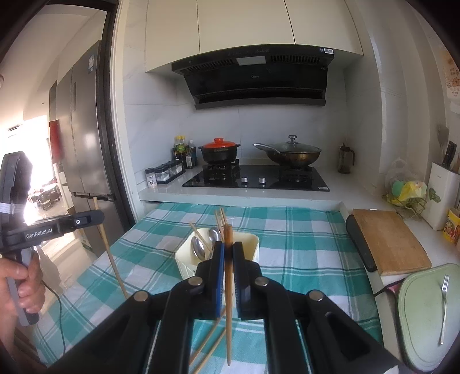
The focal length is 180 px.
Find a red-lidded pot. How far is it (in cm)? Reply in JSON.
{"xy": [218, 152], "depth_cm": 95.8}
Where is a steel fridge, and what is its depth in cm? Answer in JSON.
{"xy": [86, 161], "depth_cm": 90.5}
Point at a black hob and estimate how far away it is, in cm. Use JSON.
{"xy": [233, 175], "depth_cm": 101.2}
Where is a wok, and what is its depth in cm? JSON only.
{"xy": [293, 153], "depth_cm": 79.0}
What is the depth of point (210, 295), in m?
0.07
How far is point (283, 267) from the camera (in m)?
0.44
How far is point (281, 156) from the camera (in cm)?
82.1
